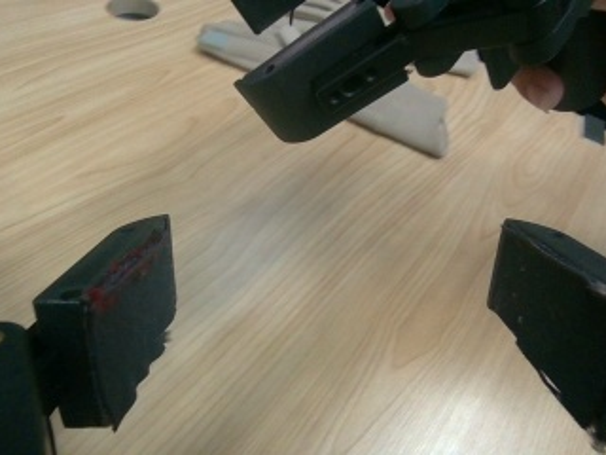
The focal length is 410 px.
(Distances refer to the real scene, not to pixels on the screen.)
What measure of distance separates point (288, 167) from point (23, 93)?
0.679 feet

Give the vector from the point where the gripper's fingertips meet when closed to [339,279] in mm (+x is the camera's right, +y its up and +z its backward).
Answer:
(15, -25, -142)

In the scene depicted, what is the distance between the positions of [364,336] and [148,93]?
9.91 inches

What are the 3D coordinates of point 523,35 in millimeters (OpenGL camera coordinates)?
(46, 40, -85)

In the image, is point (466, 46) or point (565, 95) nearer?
point (466, 46)

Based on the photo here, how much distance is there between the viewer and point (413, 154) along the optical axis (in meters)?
0.34

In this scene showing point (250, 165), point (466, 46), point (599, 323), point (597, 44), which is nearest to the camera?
point (599, 323)

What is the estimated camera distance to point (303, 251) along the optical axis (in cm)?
26.3

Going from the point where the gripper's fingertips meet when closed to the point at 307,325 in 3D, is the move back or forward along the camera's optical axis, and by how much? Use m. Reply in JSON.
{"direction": "forward", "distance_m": 0.119}

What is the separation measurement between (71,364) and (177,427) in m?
0.14

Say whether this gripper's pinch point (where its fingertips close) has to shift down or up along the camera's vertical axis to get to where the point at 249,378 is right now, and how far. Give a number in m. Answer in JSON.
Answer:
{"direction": "down", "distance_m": 0.069}

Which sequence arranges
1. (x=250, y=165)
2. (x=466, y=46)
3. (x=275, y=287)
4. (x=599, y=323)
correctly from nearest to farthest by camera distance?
(x=599, y=323)
(x=466, y=46)
(x=275, y=287)
(x=250, y=165)

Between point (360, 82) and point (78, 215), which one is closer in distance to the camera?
point (360, 82)

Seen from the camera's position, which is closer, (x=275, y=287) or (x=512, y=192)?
(x=275, y=287)

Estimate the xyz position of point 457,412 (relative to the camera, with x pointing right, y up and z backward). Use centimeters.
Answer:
(8.2, -9.8, -21.9)

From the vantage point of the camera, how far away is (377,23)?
0.316ft

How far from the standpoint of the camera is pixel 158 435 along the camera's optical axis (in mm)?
186

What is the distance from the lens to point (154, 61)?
1.169ft

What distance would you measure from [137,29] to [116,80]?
8.4 cm

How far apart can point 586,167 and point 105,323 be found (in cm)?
43.5

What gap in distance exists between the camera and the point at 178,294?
229 mm

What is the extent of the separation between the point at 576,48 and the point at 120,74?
1.043ft

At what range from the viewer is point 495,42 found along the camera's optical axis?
89 mm

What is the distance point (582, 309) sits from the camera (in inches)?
2.84

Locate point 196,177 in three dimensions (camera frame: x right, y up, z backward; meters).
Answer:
(-0.075, 0.035, -0.285)

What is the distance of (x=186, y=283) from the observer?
0.770ft

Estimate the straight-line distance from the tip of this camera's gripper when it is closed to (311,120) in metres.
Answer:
0.04
